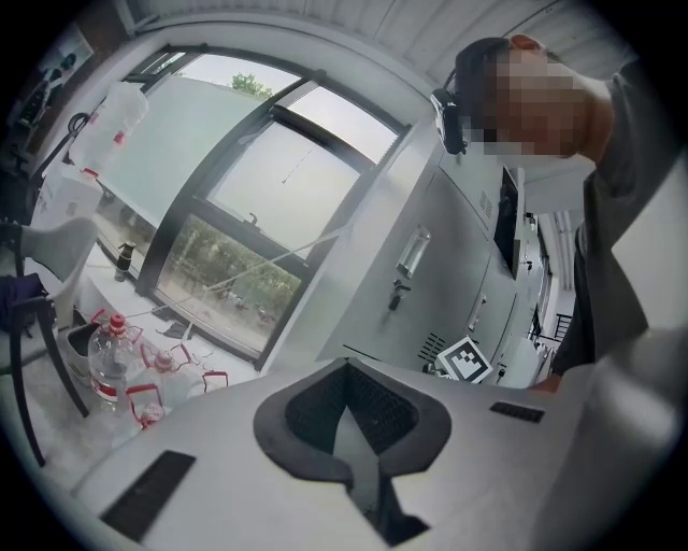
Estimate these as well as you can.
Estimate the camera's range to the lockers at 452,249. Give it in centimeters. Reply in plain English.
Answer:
From where the picture was taken, the lockers at 452,249 is about 33cm away.
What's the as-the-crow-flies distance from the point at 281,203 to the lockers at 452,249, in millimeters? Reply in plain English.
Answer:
The lockers at 452,249 lies at a distance from the point at 281,203 of about 898mm.
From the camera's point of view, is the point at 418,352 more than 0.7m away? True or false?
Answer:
false
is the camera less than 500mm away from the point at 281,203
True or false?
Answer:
false
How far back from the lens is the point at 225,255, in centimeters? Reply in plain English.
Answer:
The estimated depth of the point at 225,255 from the camera is 82cm.
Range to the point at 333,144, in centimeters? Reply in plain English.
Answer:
The point at 333,144 is at a depth of 94cm.
